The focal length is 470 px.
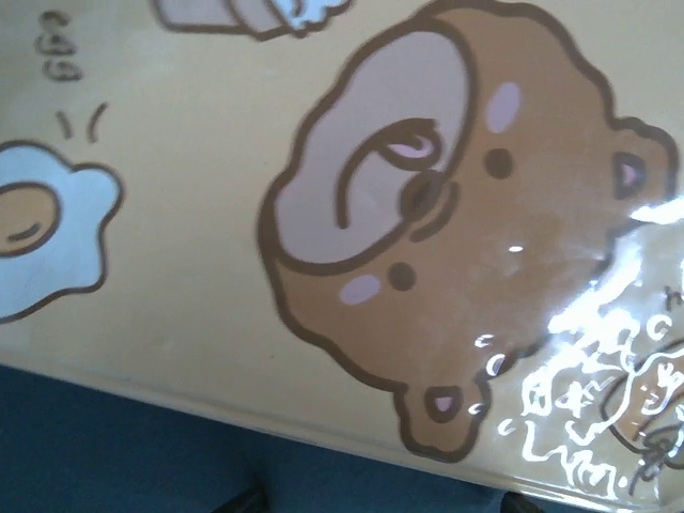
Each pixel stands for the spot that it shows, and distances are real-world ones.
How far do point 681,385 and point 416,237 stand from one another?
6.8 cm

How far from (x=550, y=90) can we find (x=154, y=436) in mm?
111

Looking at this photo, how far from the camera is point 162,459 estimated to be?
0.350 feet

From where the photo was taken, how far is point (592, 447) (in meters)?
0.097

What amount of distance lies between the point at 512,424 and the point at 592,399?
0.018 meters

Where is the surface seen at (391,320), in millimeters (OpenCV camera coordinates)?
(10, 13, 96)

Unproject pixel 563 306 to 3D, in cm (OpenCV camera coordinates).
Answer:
(4.6, 1.0, 9.3)

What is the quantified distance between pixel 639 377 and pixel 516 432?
0.029 m

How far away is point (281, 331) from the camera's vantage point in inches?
3.81

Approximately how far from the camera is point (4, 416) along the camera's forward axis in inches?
4.17

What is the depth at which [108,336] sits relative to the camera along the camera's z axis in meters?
0.099

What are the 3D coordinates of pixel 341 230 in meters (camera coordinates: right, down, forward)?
(0.000, -0.005, 0.093)

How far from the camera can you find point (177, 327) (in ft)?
0.320

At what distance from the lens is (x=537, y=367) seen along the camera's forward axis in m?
0.095

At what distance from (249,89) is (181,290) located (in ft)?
0.136

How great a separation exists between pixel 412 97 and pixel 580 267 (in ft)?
0.160

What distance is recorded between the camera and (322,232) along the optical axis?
0.093 m

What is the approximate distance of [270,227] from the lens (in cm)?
9.3
